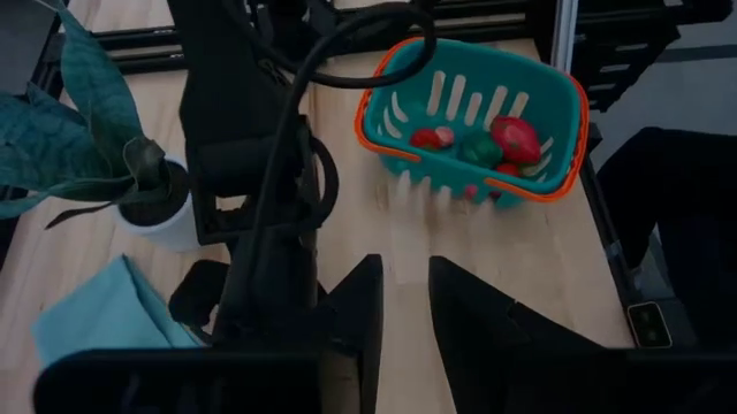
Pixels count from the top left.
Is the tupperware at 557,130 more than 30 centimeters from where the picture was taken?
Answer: yes
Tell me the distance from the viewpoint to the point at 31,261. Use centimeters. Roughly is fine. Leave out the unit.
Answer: 46
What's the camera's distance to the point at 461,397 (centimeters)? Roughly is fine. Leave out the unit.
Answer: 8
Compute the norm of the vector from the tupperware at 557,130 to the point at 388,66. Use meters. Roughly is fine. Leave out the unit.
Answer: 0.21
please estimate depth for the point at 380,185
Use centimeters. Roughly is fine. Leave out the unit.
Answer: 48
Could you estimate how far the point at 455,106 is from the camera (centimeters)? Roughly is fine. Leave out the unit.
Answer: 50
